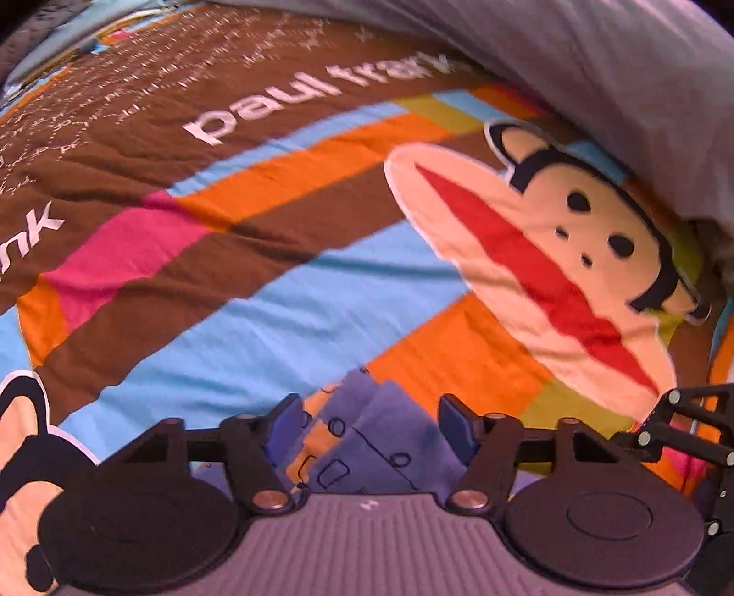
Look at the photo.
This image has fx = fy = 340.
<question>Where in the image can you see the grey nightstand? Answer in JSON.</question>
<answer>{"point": null}</answer>
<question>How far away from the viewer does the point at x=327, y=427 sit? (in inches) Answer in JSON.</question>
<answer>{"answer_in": 7}</answer>
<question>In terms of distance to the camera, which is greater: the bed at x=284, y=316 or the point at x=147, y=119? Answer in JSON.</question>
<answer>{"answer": "point at x=147, y=119"}</answer>
